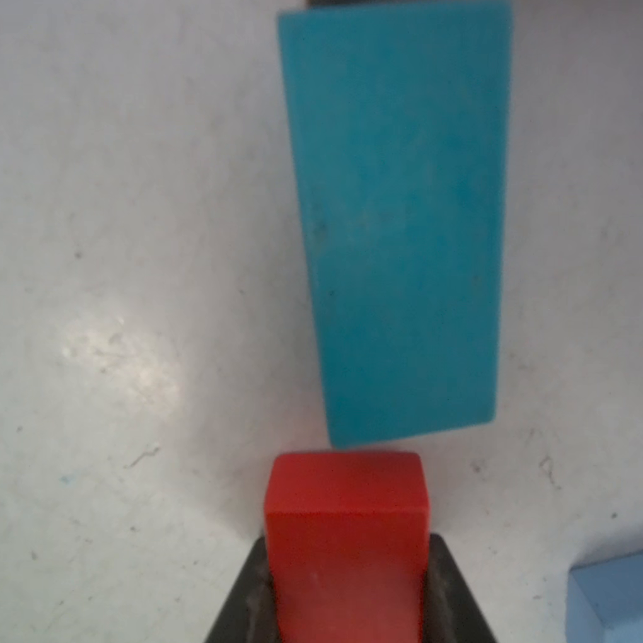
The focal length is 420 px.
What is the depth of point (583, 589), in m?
0.111
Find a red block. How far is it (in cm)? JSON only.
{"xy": [345, 509], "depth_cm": 7.9}
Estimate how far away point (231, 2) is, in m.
0.065
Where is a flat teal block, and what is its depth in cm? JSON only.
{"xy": [398, 221], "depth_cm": 6.6}
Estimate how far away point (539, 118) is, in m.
0.073
